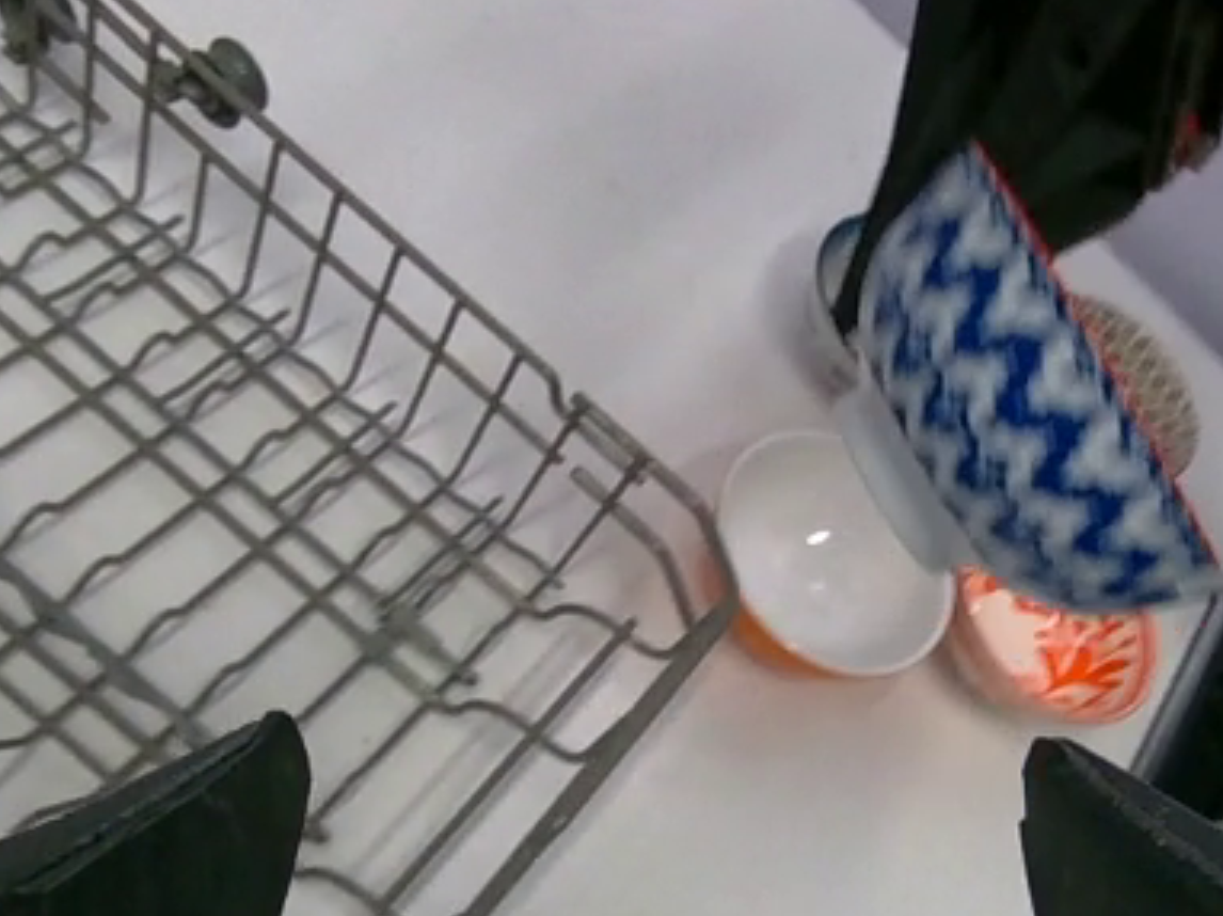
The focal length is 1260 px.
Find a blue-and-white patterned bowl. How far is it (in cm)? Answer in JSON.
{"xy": [1003, 449], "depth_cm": 24.7}
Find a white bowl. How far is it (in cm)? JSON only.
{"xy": [837, 600], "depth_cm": 58.5}
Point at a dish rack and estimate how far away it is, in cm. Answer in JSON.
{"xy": [107, 449], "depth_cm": 47.1}
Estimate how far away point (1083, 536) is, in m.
0.251
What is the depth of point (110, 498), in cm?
46.4
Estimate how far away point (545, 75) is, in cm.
66.1
